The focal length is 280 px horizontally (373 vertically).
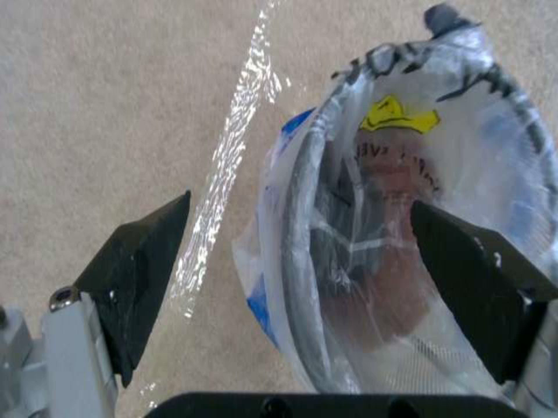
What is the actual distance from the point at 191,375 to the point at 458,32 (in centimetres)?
47.0

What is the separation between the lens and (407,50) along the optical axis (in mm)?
207

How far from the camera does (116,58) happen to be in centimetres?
43.7

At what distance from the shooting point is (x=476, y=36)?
0.214m

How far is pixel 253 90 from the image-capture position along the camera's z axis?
458mm

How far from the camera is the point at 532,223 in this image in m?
0.230

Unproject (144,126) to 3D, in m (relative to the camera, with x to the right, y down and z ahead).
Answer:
(-0.212, -0.096, 0.442)

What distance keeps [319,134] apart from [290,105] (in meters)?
0.276

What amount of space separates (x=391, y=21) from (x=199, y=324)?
1.623 feet

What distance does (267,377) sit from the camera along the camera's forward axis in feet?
1.526

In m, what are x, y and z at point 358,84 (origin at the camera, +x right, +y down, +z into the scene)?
(0.059, -0.069, 0.210)

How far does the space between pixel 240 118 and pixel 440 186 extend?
29.8 cm

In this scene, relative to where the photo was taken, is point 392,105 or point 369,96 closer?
point 369,96

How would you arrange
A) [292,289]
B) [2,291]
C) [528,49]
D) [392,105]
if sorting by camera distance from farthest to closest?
1. [528,49]
2. [2,291]
3. [392,105]
4. [292,289]

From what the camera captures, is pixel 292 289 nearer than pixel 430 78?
Yes

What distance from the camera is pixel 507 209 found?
0.801 ft

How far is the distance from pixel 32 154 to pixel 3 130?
48mm

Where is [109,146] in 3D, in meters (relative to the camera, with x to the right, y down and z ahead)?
(-0.264, -0.071, 0.436)

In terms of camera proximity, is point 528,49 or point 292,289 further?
point 528,49

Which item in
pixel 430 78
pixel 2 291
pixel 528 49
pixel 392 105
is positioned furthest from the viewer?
pixel 528 49

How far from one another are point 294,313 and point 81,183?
0.409 m

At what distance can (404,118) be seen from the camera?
0.875ft

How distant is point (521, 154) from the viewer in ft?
0.736
